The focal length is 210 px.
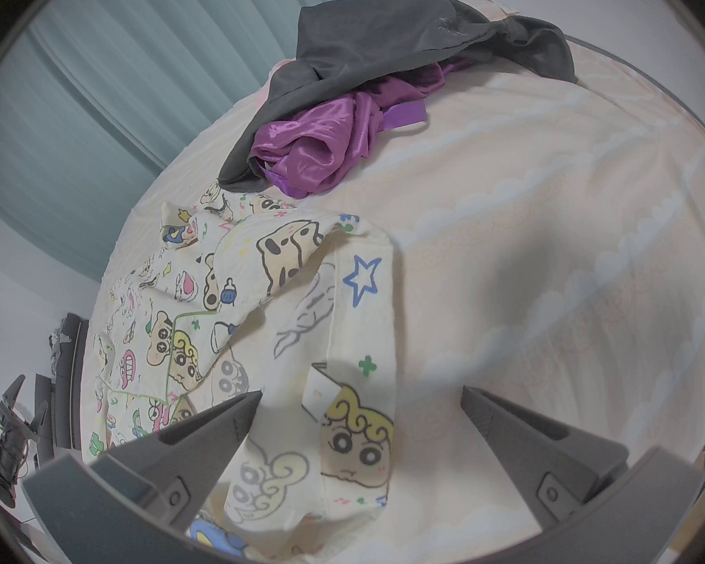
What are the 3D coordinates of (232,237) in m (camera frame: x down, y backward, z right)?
(-0.032, -0.139, -0.087)

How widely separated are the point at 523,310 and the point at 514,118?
0.585 ft

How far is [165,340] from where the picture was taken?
0.524ft

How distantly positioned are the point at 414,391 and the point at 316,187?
0.493ft

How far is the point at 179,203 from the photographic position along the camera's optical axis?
33.7 centimetres

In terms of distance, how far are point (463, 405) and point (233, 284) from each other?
0.143 metres

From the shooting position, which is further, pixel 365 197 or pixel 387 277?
pixel 365 197

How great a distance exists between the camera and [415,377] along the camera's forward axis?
0.088 m

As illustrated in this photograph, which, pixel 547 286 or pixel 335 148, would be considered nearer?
pixel 547 286

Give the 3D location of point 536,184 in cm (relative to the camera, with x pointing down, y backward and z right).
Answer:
(-6.4, -10.1, 11.7)

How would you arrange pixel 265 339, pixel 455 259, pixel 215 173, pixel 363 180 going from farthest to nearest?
pixel 215 173, pixel 363 180, pixel 265 339, pixel 455 259

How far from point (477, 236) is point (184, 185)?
0.572m

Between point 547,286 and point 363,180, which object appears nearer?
point 547,286

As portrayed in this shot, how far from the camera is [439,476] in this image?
0.214ft

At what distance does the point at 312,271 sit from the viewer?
127 millimetres

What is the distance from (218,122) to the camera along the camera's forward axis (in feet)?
2.133

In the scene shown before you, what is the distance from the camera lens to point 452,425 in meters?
0.073

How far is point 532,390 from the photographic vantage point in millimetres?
66

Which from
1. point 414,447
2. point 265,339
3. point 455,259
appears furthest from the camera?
point 265,339

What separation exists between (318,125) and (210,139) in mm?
673

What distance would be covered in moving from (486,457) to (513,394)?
29mm

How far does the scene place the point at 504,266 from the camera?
0.092 metres

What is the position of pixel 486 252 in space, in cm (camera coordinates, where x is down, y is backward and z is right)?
(-1.5, -9.8, 6.9)
